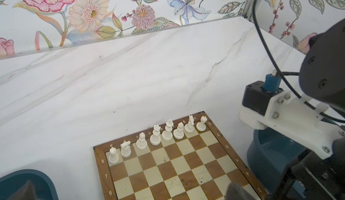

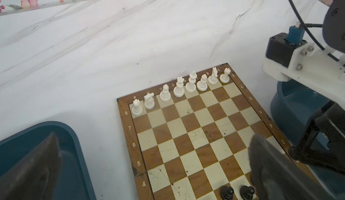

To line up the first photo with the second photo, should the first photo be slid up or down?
Up.
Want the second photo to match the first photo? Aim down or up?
Up.
